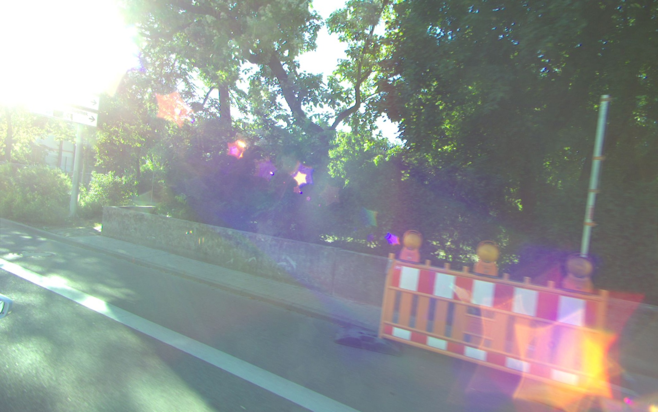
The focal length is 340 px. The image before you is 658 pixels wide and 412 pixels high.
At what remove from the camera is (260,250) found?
21.7 ft

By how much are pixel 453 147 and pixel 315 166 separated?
377 centimetres

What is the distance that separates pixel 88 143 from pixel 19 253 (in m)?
9.56

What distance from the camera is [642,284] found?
4903mm

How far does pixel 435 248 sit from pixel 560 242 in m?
2.02

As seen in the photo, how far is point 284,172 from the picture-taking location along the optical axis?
8263mm

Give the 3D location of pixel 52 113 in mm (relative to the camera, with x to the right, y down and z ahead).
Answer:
(-8664, -3052, 10562)

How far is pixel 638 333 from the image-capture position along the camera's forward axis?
155 inches

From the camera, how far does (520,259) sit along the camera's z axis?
670 cm

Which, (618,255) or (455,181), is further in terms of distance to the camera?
(455,181)

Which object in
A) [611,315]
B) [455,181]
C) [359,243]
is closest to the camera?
[611,315]

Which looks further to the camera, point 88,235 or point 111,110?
point 111,110

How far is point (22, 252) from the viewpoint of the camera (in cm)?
679

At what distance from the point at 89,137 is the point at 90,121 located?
10.3ft

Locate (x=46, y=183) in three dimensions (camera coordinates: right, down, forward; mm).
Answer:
(-10500, -1123, 12487)

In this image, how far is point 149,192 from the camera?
31.6 m

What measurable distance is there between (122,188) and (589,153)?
15.9 meters

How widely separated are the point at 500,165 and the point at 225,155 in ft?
23.0

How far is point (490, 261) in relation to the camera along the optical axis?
35.1 feet

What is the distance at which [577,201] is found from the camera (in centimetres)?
563

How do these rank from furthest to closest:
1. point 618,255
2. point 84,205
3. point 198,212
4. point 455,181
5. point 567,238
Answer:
1. point 84,205
2. point 198,212
3. point 455,181
4. point 567,238
5. point 618,255

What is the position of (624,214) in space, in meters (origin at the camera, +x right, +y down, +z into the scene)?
(4.44, -0.01, 5.10)

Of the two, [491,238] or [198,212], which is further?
[198,212]
